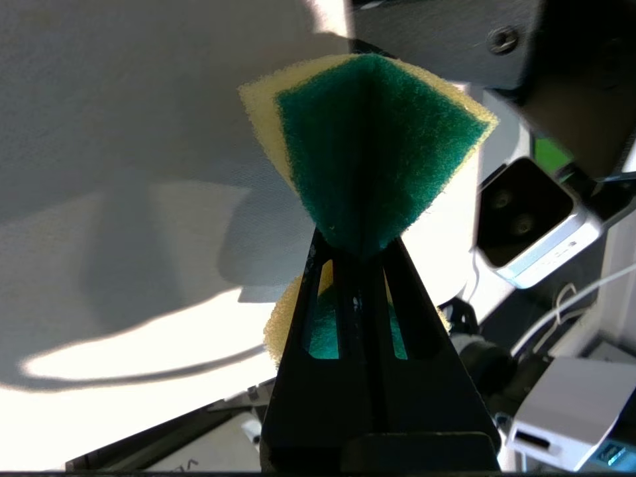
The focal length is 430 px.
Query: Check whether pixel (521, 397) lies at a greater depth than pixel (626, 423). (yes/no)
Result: Yes.
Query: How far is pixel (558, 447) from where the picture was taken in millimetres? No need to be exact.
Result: 363 millimeters.
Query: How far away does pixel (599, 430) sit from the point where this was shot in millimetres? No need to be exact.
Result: 343 millimeters.
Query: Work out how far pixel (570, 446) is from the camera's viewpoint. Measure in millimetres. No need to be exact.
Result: 354 millimeters.
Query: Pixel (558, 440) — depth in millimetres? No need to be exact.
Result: 362 millimeters.
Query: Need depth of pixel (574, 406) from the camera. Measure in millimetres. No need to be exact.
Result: 371 millimeters.
